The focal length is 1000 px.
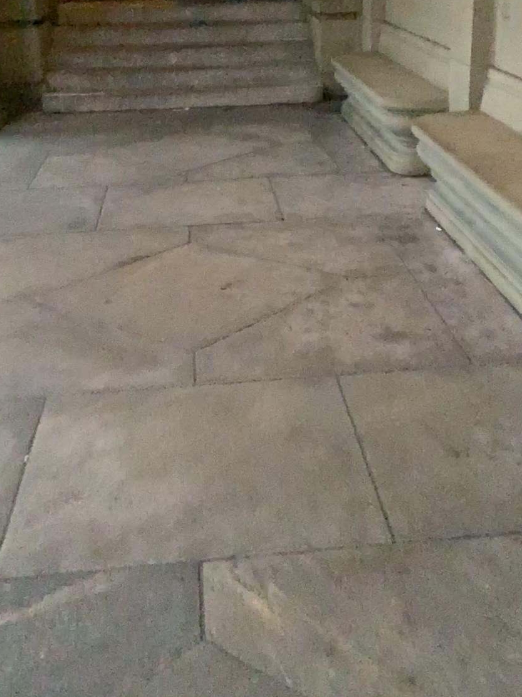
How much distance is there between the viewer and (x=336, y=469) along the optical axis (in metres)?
2.89

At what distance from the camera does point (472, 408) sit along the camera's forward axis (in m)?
3.21

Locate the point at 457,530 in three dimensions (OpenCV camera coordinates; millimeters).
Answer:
(502, 460, 2594)

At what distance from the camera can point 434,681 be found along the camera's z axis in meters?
2.11

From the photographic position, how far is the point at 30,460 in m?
3.01

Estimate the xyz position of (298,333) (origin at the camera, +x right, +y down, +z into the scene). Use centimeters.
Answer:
(14, -6, 382)

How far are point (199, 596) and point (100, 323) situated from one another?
70.1 inches

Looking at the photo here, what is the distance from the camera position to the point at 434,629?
226cm

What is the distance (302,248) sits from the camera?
474 cm

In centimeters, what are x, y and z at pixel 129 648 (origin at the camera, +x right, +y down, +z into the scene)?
(-28, 64, 224)

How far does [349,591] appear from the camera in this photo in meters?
2.39

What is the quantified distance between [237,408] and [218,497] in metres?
0.53

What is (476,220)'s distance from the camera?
14.3 ft

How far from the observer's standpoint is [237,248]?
188 inches
